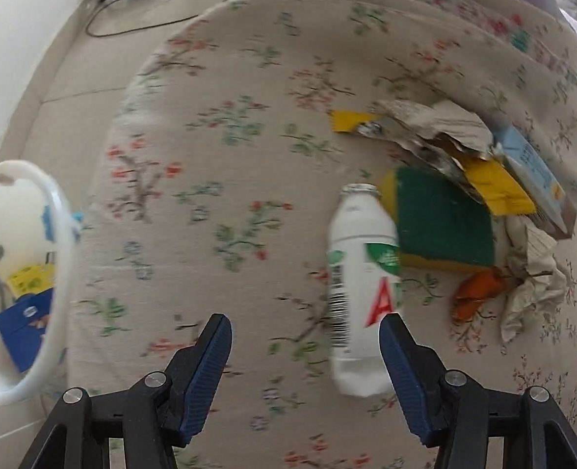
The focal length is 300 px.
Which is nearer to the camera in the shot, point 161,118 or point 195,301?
point 195,301

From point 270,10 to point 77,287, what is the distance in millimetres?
212

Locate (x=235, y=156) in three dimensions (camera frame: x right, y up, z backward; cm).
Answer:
(-3.1, 4.5, -16.9)

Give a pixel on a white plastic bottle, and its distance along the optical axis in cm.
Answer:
[360,290], 13.1 cm

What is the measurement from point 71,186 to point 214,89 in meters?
0.407

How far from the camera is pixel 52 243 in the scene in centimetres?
13.7

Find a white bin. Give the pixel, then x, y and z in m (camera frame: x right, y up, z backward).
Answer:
[56,226], at (-0.138, 0.006, -0.140)

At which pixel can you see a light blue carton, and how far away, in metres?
(537, 177), 0.173 metres

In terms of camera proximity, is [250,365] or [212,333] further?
[250,365]

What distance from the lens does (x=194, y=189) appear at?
15.8 cm

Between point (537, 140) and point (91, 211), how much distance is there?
0.337 m

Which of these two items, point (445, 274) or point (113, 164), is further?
point (445, 274)

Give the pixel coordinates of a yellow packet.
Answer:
(498,187)

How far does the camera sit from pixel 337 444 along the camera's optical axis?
0.434 feet

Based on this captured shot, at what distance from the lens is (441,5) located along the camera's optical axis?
0.457 ft

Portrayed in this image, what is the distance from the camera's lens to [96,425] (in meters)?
0.059

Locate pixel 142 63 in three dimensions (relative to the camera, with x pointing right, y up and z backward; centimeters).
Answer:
(-32.3, 37.1, -52.2)

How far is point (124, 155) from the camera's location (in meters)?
0.153

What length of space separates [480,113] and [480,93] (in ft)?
0.065

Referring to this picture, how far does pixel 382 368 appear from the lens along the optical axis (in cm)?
12.1

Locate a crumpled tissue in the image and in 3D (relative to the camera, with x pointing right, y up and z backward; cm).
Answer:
(532, 275), at (18.2, -3.0, -17.0)

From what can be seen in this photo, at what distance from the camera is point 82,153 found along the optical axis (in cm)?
44.0

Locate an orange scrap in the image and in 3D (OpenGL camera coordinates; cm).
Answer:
(478,295), at (12.4, -3.9, -16.6)
